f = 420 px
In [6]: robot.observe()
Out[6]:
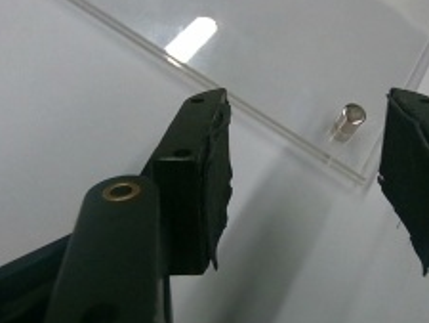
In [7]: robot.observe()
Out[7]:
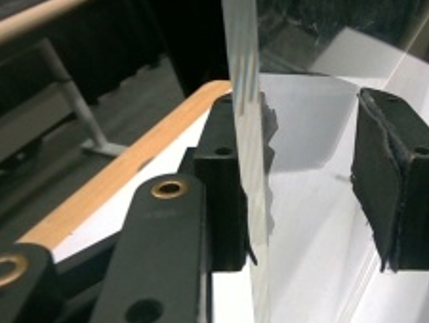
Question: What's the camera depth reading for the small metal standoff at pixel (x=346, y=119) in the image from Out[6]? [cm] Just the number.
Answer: 13.5

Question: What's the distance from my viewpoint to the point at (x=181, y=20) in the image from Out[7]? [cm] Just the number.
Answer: 156.7

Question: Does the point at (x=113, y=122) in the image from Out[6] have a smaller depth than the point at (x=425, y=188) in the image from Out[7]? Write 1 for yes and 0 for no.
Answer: 0

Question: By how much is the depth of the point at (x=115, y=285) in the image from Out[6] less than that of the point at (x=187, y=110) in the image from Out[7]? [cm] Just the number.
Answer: 68.4

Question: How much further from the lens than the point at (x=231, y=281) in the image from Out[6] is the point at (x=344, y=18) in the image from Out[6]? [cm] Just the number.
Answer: 4.8

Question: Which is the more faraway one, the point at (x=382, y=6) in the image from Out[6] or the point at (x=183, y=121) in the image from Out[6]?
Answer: point at (x=382, y=6) in the image from Out[6]

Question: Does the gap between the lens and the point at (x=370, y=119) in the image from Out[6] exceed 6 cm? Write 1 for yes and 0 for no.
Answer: 1

